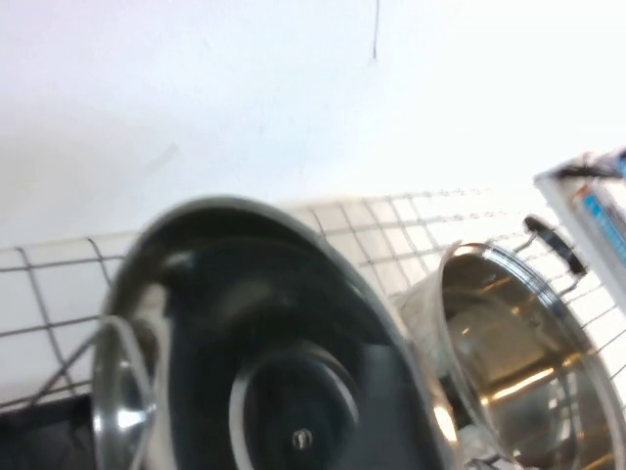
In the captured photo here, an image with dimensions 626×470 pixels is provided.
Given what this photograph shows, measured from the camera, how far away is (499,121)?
650mm

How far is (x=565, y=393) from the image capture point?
525 millimetres

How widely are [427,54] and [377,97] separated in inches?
1.90

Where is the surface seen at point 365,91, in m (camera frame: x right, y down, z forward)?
(0.041, -0.110, 0.429)

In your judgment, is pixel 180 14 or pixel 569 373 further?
pixel 569 373

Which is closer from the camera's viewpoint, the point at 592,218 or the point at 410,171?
the point at 410,171

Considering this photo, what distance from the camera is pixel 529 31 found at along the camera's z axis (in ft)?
1.550

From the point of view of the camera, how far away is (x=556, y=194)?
1093 millimetres

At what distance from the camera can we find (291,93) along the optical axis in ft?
1.262

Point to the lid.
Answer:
(293, 323)

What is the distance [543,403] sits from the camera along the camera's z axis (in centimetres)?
51.9

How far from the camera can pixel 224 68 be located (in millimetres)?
330

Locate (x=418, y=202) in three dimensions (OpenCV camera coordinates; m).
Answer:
(0.148, -0.056, 0.803)

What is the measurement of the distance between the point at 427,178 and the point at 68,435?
20.36 inches

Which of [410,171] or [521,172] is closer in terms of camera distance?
[410,171]

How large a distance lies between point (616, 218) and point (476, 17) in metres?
0.767

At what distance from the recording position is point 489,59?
1.590 feet

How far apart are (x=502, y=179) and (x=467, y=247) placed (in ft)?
1.518
